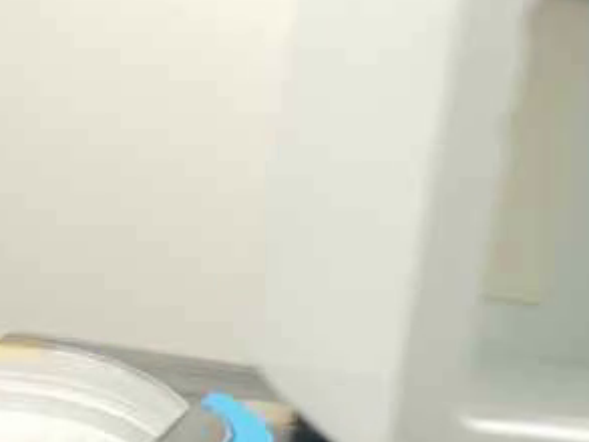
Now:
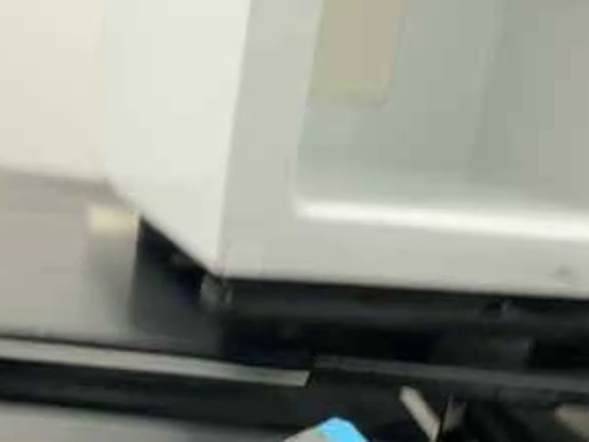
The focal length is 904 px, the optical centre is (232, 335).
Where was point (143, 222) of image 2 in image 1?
[299, 418]
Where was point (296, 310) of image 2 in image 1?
out of view
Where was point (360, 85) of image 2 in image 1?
[514, 289]
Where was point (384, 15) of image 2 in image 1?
[539, 223]
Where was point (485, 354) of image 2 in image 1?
out of view
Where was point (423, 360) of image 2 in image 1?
out of view
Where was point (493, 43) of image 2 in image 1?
out of view
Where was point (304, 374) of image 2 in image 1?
out of view
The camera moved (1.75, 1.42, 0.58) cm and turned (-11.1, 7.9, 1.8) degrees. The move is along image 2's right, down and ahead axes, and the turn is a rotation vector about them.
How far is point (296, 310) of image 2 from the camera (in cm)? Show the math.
In image 1: out of view, so can't triangulate
Estimated depth ≈ 42.3 cm
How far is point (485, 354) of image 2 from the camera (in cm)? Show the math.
In image 1: out of view, so can't triangulate
Estimated depth ≈ 47.0 cm
